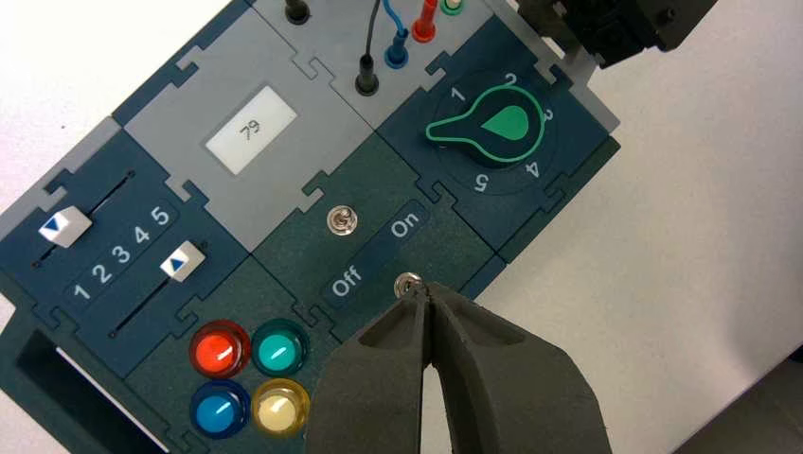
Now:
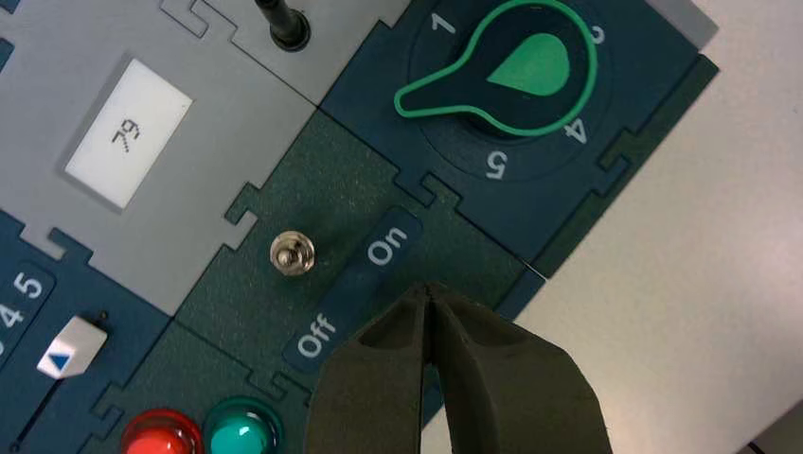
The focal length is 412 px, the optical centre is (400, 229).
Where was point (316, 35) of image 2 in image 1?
[381, 89]
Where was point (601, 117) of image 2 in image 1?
[548, 163]
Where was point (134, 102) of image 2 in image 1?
[261, 110]
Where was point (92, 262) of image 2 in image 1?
[206, 207]
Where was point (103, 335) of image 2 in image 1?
[203, 256]
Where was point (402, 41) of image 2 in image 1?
[432, 100]
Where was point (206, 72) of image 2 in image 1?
[310, 100]
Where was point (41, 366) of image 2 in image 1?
[162, 266]
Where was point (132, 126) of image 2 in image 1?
[255, 124]
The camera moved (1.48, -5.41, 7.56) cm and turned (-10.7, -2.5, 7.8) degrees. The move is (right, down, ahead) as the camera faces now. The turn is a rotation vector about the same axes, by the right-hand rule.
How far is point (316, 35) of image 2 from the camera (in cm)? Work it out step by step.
In image 1: (381, 89)
Lens distortion: small
With the camera's turn undone = (381, 89) rotated by (10.7, 2.5, -7.8) degrees = (372, 0)
Parallax in x = 372 - 316 = 56 px
Pixels from centre = 372 - 400 = -28 px
Depth = (focal length × move right - pixels from centre × move ahead) / parallax = (412 × 1.48 - (-28) × 7.56) / 56 = (609.76 - (-211.68)) / 56 = 821.44 / 56 = 14.7 cm
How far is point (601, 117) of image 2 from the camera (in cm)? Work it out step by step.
In image 1: (548, 163)
Lens distortion: small
With the camera's turn undone = (548, 163) rotated by (10.7, 2.5, -7.8) degrees = (561, 56)
Parallax in y = 56 - 117 = -61 px
Pixels from centre = 56 - 229 = -173 px
Depth = (focal length × move down - pixels from centre × move ahead) / parallax = (412 × (-5.41) - (-173) × 7.56) / (-61) = (-2228.92 - (-1307.88)) / (-61) = -921.04 / (-61) = 15.1 cm
